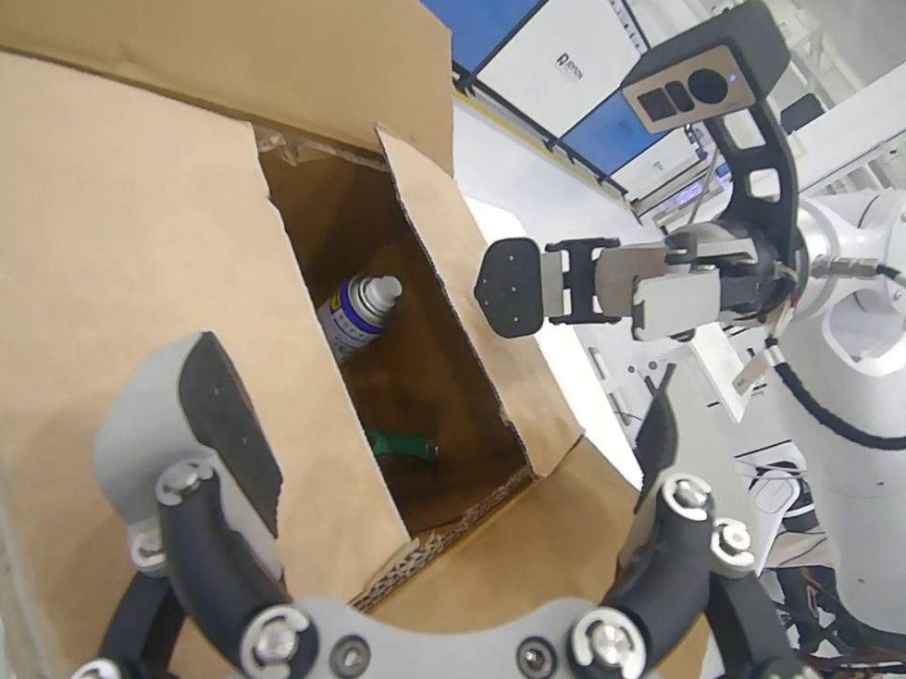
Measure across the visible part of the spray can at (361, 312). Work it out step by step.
Actual span ~ 4.4 cm
Edges: (341, 285), (378, 335)
Span in pixels = sqrt((378 - 341)**2 + (335 - 285)**2) = 62 px
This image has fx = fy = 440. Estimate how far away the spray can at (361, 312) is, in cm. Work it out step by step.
Depth = focal length * actual span / span in pixels = 440 * 4.4 / 62 = 31.2 cm
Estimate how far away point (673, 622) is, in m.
0.063
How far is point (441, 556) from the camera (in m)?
0.185
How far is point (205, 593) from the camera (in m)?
0.066
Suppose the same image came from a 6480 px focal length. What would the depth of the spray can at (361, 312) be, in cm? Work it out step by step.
Depth = focal length * actual span / span in pixels = 6480 * 4.4 / 62 = 459.9 cm
